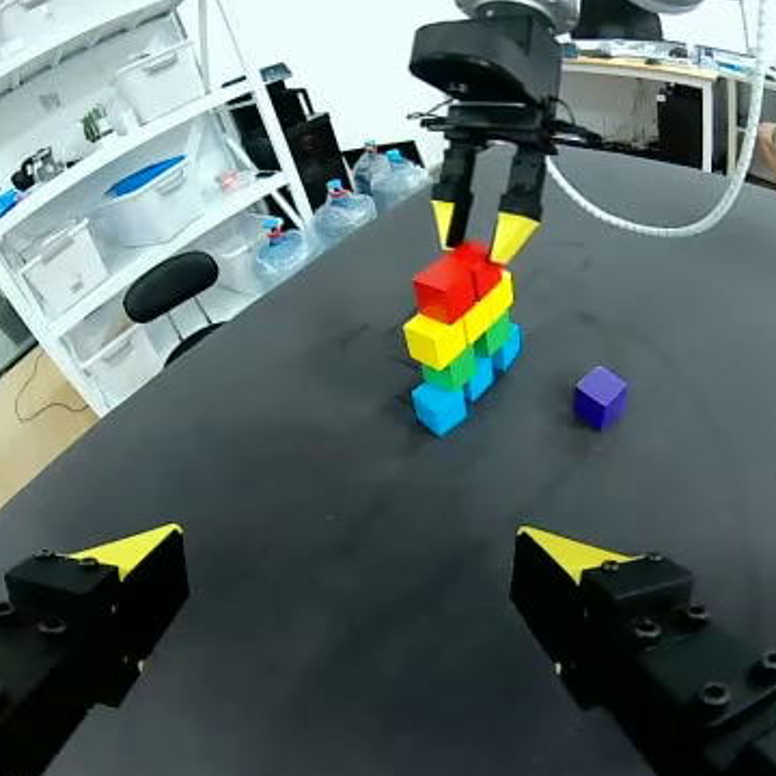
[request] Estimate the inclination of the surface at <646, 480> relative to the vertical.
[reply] 90 deg.
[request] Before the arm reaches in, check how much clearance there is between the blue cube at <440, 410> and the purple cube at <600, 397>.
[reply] 3.3 inches.
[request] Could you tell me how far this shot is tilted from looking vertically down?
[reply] 46 deg.
